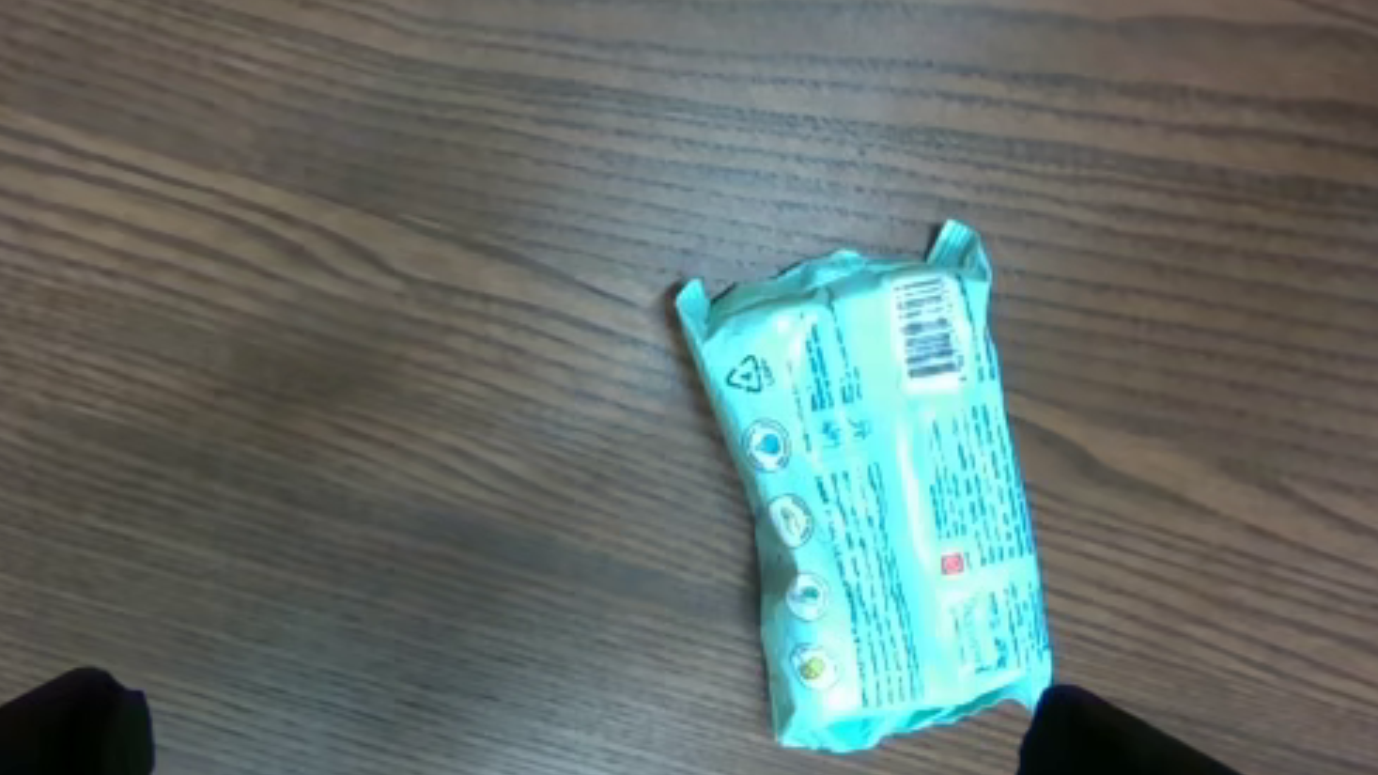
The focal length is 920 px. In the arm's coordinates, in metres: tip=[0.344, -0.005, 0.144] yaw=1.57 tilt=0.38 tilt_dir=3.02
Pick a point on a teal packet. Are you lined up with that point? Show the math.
Teal packet: at (846, 362)
Spot straight below the gripper: (545, 481)
Gap right in the image ≈ 0.073 m
Gap up in the image ≈ 0.033 m
Image right, in the arm's axes = (cos(yaw), sin(yaw)) = (cos(1.57), sin(1.57)) = (0.001, 1.000)
Image up, in the arm's axes = (-sin(yaw), cos(yaw)) = (-1.000, 0.001)
Move = gap right × image right + gap up × image up = 0.073 × (0.001, 1.000) + 0.033 × (-1.000, 0.001) = (-0.033, 0.073) m
Target = tip + move = (0.344, -0.005) + (-0.033, 0.073) = (0.311, 0.068) m
Length of the move = √((-0.033)² + 0.073²) = 0.080 m
Lined up (within 0.02 m)? 0.080 ≥ 0.02, so no
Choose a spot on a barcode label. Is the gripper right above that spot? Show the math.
Barcode label: at (928, 300)
Spot straight below the gripper: (545, 481)
Gap right in the image ≈ 0.093 m
Gap up in the image ≈ 0.049 m
Image right, in the arm's axes = (cos(yaw), sin(yaw)) = (cos(1.57), sin(1.57)) = (0.001, 1.000)
Image up, in the arm's axes = (-sin(yaw), cos(yaw)) = (-1.000, 0.001)
Move = gap right × image right + gap up × image up = 0.093 × (0.001, 1.000) + 0.049 × (-1.000, 0.001) = (-0.049, 0.093) m
Target = tip + move = (0.344, -0.005) + (-0.049, 0.093) = (0.295, 0.088) m
Length of the move = √((-0.049)² + 0.093²) = 0.105 m
Lined up (within 0.02 m)? 0.105 ≥ 0.02, so no
